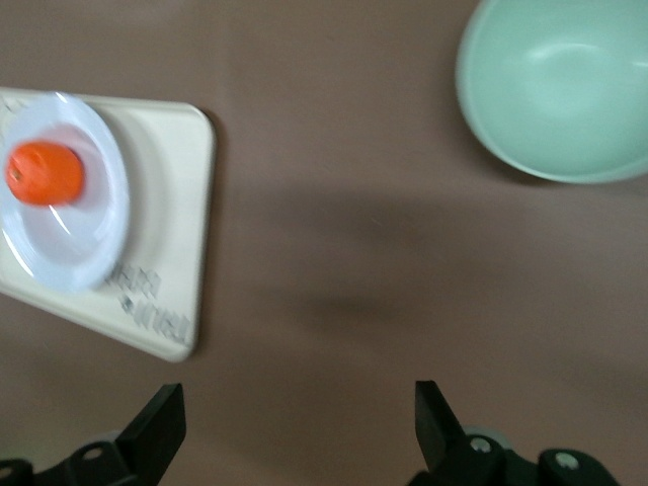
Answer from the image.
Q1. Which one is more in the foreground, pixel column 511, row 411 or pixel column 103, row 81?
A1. pixel column 511, row 411

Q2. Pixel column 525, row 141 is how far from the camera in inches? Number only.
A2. 10.4

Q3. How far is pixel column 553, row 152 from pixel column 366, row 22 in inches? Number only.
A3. 7.1

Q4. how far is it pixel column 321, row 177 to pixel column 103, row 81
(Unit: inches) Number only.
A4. 11.7

